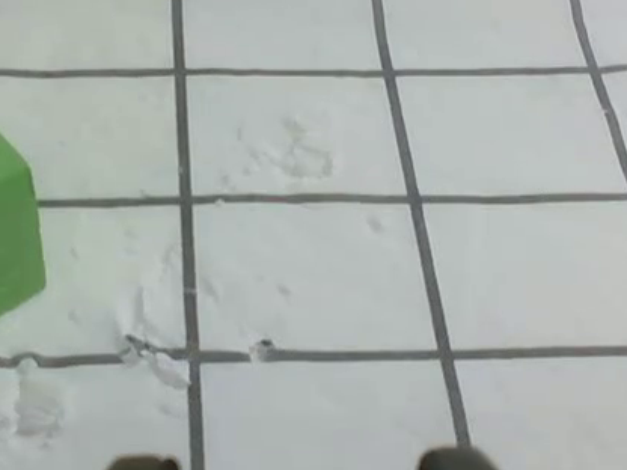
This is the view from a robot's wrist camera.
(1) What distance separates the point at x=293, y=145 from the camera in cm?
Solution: The camera sees the point at x=293, y=145 at a depth of 29.3 cm.
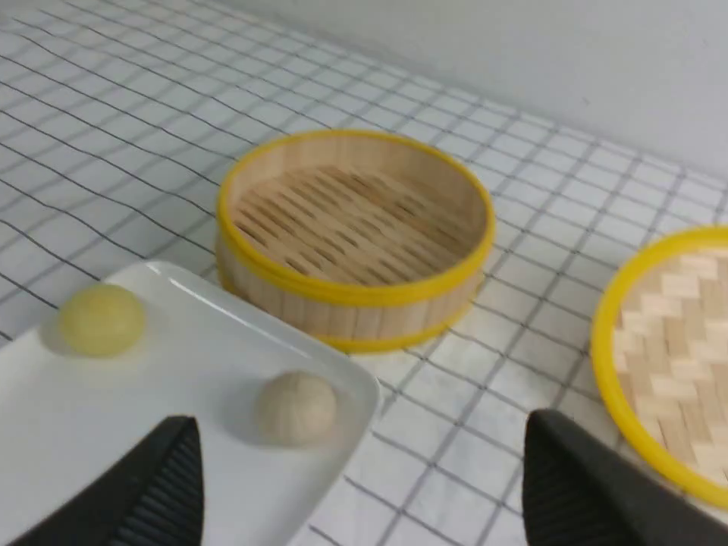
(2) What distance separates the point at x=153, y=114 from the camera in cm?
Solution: The camera sees the point at x=153, y=114 at a depth of 75.0 cm.
